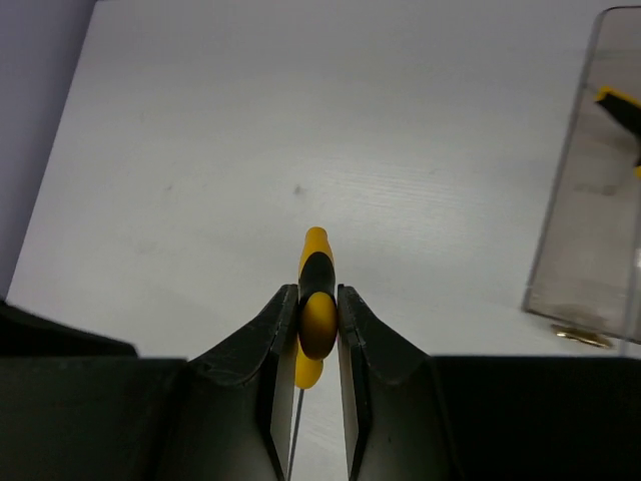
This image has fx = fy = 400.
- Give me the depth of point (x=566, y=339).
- roughly 30.4 centimeters
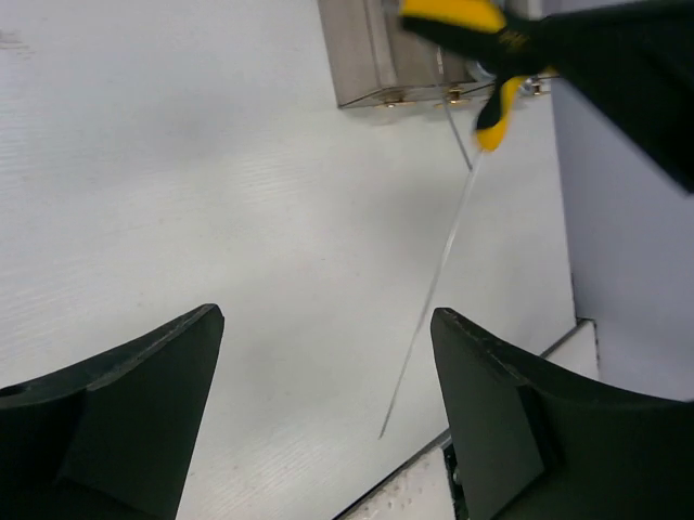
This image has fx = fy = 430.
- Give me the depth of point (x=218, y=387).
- roughly 33.1 centimeters
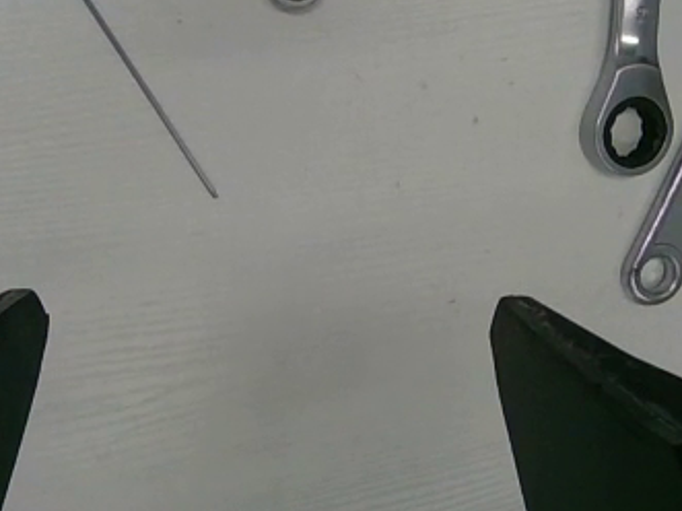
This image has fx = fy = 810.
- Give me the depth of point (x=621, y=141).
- roughly 33.0 centimeters
